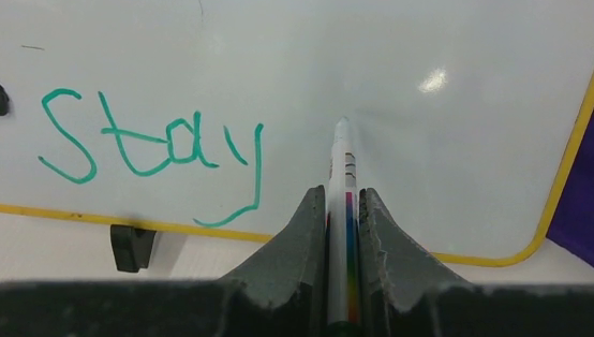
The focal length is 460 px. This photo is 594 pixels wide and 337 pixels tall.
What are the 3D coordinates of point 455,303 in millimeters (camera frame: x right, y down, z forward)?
(12, 10, 35)

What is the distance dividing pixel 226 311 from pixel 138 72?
22.5cm

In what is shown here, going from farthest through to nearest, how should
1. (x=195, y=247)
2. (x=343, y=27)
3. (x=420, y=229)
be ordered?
(x=195, y=247) > (x=420, y=229) > (x=343, y=27)

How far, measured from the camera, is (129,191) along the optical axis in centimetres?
28.3

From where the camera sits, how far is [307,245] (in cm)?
9.7

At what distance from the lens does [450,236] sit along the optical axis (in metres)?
0.266

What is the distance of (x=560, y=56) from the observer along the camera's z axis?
0.205m

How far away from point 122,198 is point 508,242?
229mm

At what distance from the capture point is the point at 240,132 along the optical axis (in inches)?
9.93

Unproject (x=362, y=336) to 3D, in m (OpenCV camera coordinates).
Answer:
(0.013, 0.033, 0.093)

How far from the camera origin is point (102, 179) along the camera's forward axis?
0.282 m

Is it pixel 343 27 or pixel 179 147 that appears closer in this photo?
pixel 343 27

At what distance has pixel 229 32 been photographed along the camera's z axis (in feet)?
0.738

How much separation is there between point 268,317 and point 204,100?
0.212 m

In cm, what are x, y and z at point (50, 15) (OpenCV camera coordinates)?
(-11.8, -7.4, 23.4)

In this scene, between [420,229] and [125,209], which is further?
[125,209]

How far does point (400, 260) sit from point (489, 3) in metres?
0.160

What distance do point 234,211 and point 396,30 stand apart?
0.460 feet

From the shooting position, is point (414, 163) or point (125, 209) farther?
point (125, 209)

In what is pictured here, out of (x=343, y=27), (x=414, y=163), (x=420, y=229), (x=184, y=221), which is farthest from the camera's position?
(x=184, y=221)

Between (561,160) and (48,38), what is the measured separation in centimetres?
27.0

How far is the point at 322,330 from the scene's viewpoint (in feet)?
0.310

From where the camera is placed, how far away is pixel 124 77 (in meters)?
0.246
